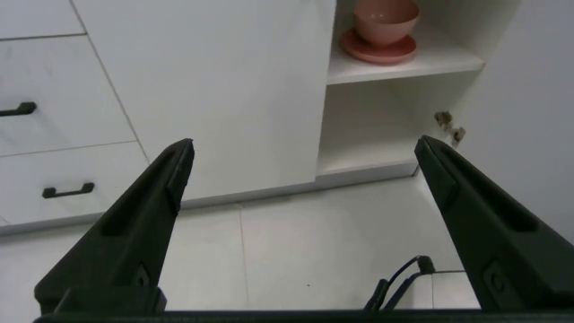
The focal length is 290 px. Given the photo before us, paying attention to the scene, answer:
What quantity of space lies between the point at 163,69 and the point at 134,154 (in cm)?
21.8

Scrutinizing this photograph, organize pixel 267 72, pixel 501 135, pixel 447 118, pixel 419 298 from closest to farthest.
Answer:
pixel 419 298 → pixel 267 72 → pixel 501 135 → pixel 447 118

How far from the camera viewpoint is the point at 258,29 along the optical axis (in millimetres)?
499

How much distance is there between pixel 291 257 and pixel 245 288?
0.142m

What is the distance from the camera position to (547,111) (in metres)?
0.570

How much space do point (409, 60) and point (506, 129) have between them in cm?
26.2

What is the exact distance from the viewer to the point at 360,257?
30.89 inches

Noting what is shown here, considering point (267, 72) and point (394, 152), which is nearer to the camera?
point (267, 72)

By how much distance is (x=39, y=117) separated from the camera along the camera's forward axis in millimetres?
543

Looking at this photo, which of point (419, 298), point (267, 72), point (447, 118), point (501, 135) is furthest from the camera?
point (447, 118)

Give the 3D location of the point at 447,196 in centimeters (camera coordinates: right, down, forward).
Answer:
(5.8, 1.1, 10.5)

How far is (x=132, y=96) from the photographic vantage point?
0.542 meters

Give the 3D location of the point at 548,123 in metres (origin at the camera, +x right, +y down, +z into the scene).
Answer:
(0.509, -0.084, 0.573)

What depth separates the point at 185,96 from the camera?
1.846 feet

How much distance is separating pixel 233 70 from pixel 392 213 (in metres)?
0.618

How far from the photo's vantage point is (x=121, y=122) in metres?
0.577

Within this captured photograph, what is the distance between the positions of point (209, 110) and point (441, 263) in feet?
2.273

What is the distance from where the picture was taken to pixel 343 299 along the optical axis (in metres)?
0.713

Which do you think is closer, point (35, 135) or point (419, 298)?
point (419, 298)

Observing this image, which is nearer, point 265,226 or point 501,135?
point 501,135

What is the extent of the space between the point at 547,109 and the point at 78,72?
2.819ft

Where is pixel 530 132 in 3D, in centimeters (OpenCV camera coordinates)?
(50.3, -7.0, 60.7)

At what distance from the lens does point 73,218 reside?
2.675ft
